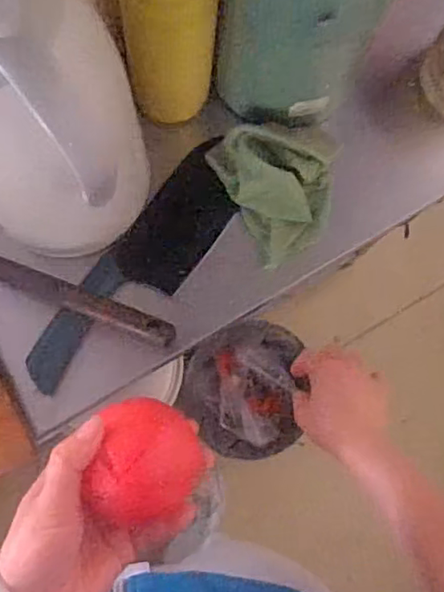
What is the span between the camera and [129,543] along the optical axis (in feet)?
1.125

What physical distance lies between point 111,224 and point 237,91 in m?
0.151

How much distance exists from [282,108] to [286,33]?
65mm

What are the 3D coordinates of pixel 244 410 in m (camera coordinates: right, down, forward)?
(0.038, 0.196, 1.023)

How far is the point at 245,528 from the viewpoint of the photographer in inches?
46.05

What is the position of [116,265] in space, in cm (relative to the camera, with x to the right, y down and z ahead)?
(-9.0, -2.5, 51.5)

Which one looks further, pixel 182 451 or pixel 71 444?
pixel 182 451

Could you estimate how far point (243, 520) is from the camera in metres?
1.173

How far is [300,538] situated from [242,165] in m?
0.848

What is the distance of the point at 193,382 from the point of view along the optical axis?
1018 millimetres

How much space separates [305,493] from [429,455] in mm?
329

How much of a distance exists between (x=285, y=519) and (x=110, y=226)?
0.848 meters

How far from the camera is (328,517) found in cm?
110.6

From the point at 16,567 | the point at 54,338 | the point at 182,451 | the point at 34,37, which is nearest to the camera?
the point at 34,37

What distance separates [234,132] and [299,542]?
2.856 feet

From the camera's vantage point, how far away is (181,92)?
1.581ft

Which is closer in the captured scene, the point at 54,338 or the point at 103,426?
the point at 103,426

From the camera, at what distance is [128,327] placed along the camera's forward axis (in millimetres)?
475

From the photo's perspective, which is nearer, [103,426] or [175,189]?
[103,426]

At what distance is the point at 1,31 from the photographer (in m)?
0.237

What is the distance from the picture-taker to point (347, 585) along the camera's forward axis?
3.472ft

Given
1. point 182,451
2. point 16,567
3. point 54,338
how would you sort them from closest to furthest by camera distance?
1. point 16,567
2. point 182,451
3. point 54,338

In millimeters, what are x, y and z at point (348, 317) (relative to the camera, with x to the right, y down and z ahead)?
(271, 48, 1287)
